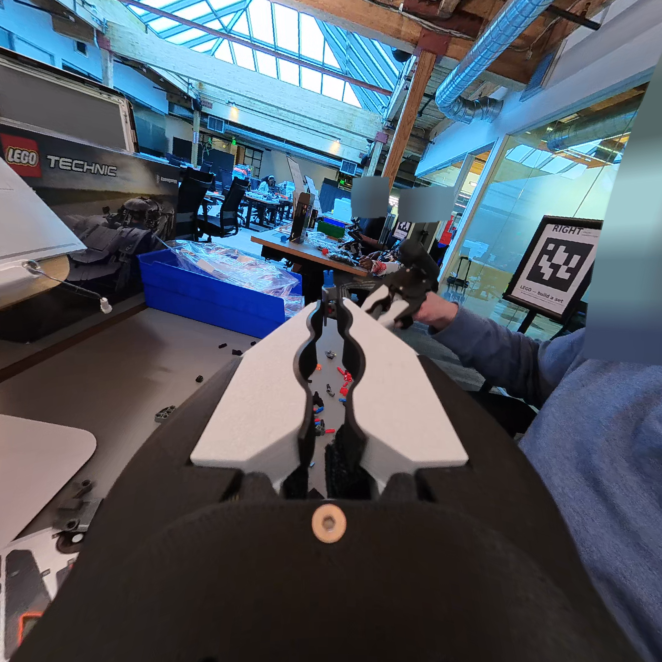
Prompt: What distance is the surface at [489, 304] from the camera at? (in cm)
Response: 398.6 centimeters

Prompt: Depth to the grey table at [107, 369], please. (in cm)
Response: 37.9 centimeters

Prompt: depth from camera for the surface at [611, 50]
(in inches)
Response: 87.4 inches

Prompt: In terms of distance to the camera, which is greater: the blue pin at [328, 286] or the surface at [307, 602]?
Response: The blue pin at [328, 286]

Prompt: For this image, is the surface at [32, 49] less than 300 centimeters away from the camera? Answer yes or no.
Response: No

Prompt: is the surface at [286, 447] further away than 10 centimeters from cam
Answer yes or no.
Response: No

